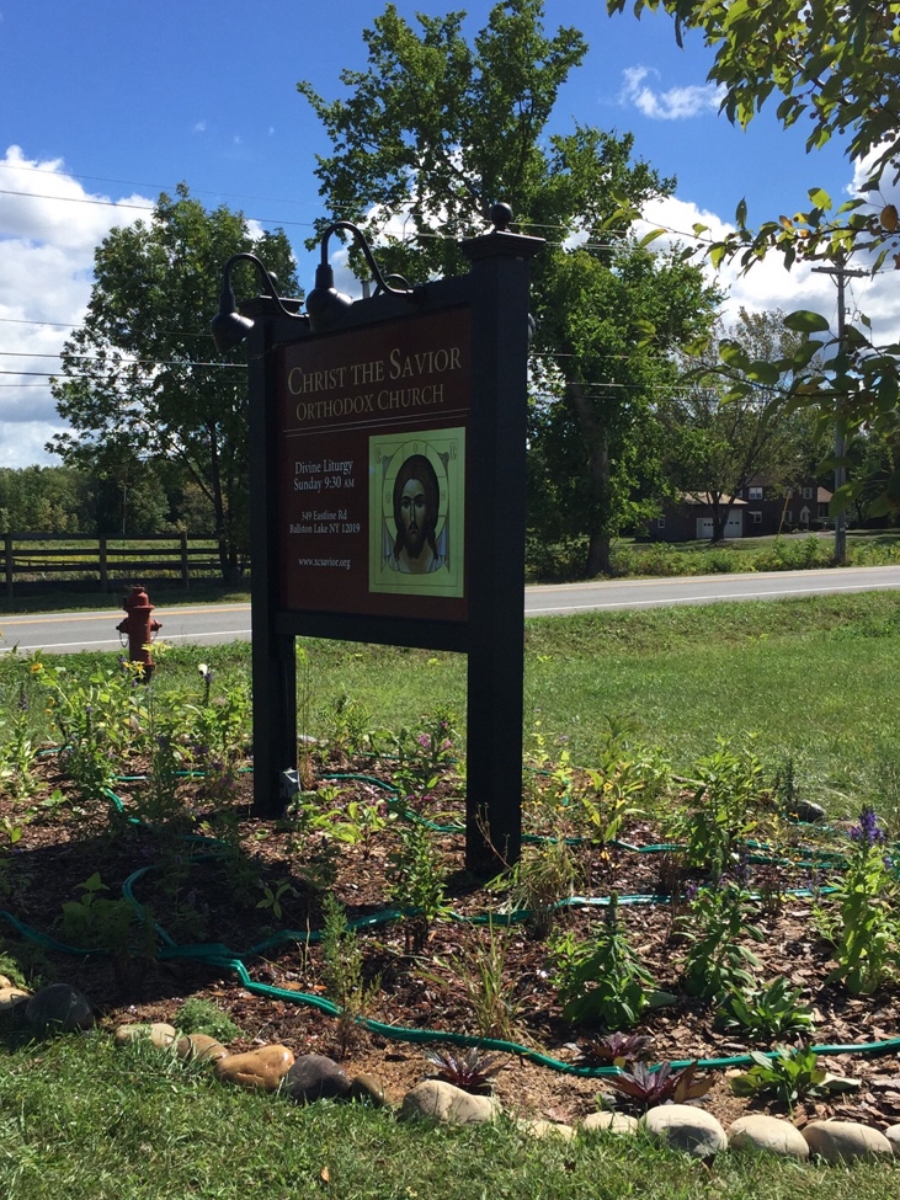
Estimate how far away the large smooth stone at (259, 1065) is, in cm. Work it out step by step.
Endpoints: (215, 1075), (295, 1056)
Actual size ≈ 24.3 cm
Apparent size = √((295 - 215)² + (1075 - 1056)²) = 82 px
Focal length ≈ 1220 px
Depth = focal length × actual size / apparent size = 1220 × 24.3 / 82 = 361.5 cm
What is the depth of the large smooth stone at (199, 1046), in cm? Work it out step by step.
Endpoints: (176, 1043), (228, 1053)
Actual size ≈ 16.2 cm
Apparent size = √((228 - 176)² + (1053 - 1043)²) = 53 px
Depth = focal length × actual size / apparent size = 1220 × 16.2 / 53 = 372.9 cm
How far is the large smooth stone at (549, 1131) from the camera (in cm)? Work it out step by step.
Endpoints: (515, 1127), (576, 1132)
Actual size ≈ 16.7 cm
Apparent size = √((576 - 515)² + (1132 - 1127)²) = 61 px
Depth = focal length × actual size / apparent size = 1220 × 16.7 / 61 = 334.0 cm
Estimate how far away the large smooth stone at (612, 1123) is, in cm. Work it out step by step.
Endpoints: (579, 1121), (638, 1125)
Actual size ≈ 16.1 cm
Apparent size = √((638 - 579)² + (1125 - 1121)²) = 59 px
Depth = focal length × actual size / apparent size = 1220 × 16.1 / 59 = 332.9 cm
